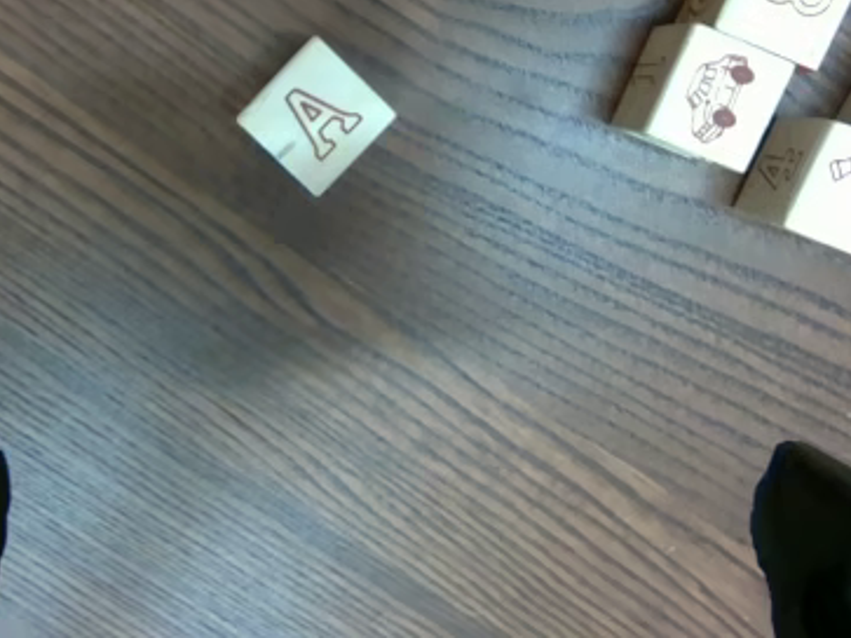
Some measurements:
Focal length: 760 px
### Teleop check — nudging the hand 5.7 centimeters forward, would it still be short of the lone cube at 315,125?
yes

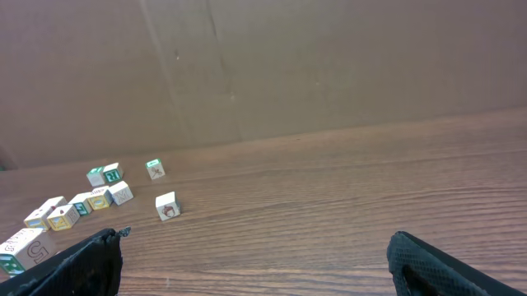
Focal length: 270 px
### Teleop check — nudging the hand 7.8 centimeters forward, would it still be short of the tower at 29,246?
yes

